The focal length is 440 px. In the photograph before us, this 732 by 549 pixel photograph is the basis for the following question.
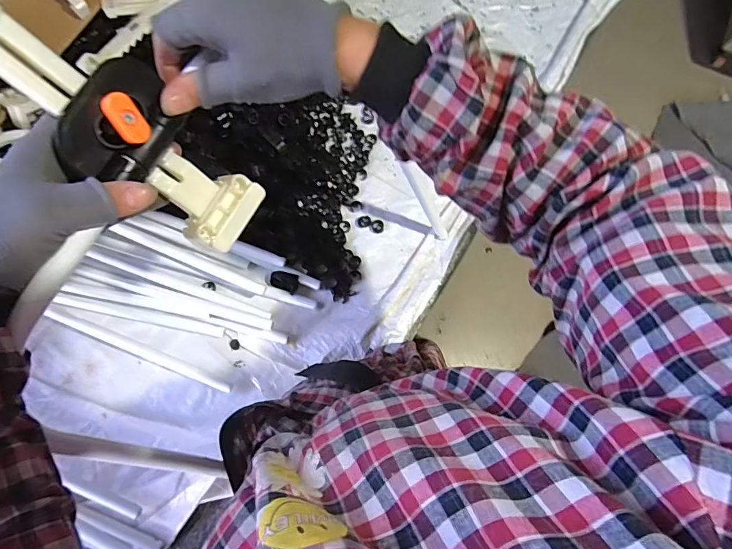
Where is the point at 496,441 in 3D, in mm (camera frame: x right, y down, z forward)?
(58, 75, 200)

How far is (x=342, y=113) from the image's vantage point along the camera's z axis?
0.73 meters

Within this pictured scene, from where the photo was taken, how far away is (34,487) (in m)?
0.23

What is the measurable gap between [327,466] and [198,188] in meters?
0.22

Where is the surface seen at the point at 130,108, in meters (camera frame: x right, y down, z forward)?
(-0.141, -0.099, 0.258)

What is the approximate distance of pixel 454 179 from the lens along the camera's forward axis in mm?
303

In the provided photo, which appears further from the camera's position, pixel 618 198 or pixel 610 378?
pixel 618 198

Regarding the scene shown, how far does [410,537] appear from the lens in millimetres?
187

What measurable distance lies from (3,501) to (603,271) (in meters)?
0.34

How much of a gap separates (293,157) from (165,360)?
1.182 feet

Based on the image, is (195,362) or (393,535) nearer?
(393,535)

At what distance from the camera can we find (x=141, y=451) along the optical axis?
343 millimetres

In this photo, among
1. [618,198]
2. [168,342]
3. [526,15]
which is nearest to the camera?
[618,198]

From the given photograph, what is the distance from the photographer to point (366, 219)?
2.275ft

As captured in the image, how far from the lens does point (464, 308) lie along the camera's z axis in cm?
137.7

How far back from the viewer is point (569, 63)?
0.76m

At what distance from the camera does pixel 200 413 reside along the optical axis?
0.61m

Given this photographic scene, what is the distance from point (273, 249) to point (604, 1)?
2.432 feet

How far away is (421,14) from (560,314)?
712 millimetres

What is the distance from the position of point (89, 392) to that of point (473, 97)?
2.068 feet

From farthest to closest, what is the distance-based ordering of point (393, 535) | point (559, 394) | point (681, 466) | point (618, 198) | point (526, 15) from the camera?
point (526, 15) → point (618, 198) → point (559, 394) → point (393, 535) → point (681, 466)

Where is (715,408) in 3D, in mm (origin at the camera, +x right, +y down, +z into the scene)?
(144, 56, 189)
